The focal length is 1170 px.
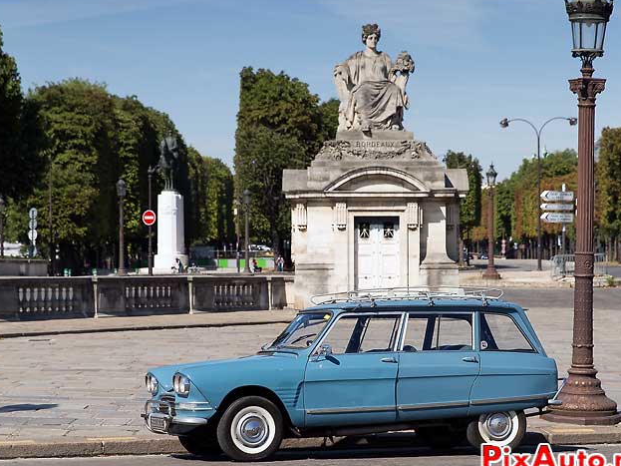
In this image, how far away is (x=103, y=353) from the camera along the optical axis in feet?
75.1

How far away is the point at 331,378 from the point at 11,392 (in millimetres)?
6593

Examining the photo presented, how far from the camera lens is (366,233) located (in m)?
35.7

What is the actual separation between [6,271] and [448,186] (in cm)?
3850

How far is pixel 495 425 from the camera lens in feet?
40.3

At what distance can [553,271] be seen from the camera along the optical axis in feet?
208

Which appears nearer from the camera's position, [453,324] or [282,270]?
[453,324]

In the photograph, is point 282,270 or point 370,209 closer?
point 370,209

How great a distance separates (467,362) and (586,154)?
13.2ft

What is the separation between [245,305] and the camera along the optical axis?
35.7 metres

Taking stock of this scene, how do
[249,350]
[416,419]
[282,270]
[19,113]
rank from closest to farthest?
[416,419] → [249,350] → [19,113] → [282,270]

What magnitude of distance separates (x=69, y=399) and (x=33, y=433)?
2932mm

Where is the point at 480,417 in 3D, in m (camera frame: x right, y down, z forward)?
(1.79, 1.94, 12.22)

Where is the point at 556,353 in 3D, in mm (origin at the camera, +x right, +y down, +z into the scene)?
(4816, 2359, 22768)

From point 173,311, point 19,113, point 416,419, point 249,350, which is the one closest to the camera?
point 416,419

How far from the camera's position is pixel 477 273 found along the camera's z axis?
68.9 m

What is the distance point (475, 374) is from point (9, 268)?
58692mm

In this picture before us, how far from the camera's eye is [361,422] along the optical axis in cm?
1192

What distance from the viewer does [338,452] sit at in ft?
41.4

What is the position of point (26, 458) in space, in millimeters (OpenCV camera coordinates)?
(-2932, 2326, 12069)

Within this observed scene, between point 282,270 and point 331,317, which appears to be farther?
point 282,270

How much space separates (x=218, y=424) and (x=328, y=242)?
24237 mm

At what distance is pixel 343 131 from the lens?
121ft
